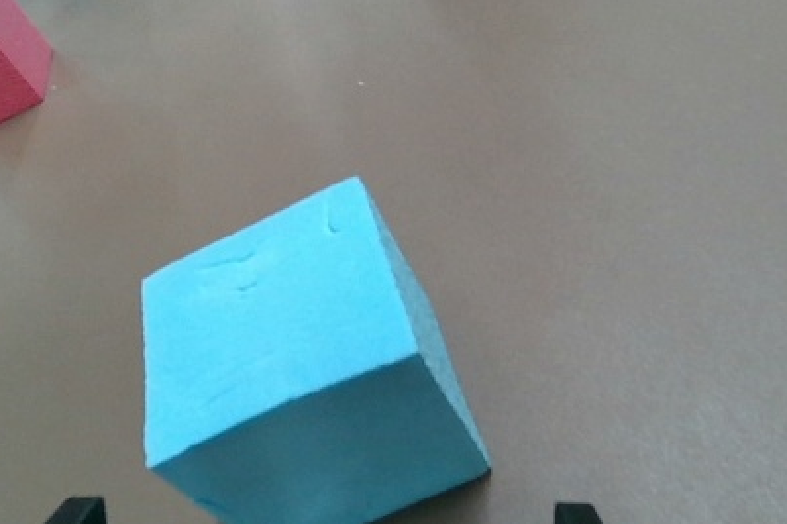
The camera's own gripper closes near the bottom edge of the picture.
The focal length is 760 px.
[request] what sideways move puts the gripper in line with the block at column 311, row 415?
[reply] Left: 0.2 inches
[request] vertical offset, wrist-cam image, gripper line to the block at column 311, row 415
[reply] Up: 0.9 inches
